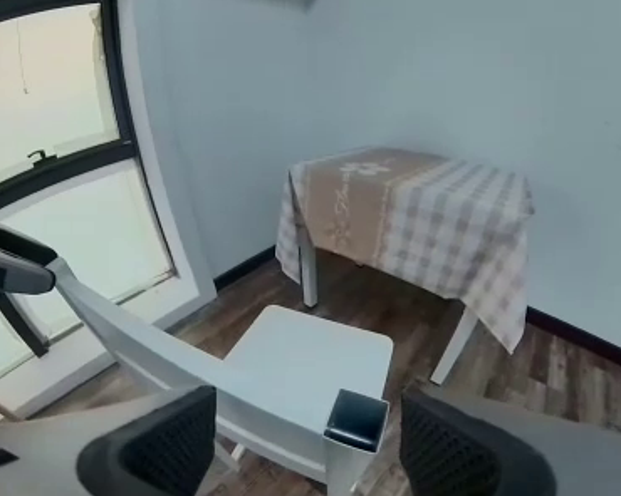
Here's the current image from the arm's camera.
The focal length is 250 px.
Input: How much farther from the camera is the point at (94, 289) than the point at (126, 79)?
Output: Approximately 0.268 meters.
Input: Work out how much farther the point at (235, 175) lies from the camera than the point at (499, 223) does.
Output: Approximately 0.747 meters.
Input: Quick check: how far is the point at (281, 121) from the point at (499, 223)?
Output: Approximately 1.215 meters.
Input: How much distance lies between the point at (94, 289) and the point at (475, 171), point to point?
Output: Approximately 1.888 meters.
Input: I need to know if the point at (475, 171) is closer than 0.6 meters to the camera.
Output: No.
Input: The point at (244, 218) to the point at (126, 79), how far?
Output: Approximately 0.899 meters.
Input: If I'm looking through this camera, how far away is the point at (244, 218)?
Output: Approximately 1.407 meters.
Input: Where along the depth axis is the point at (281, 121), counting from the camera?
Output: Approximately 1.353 meters.
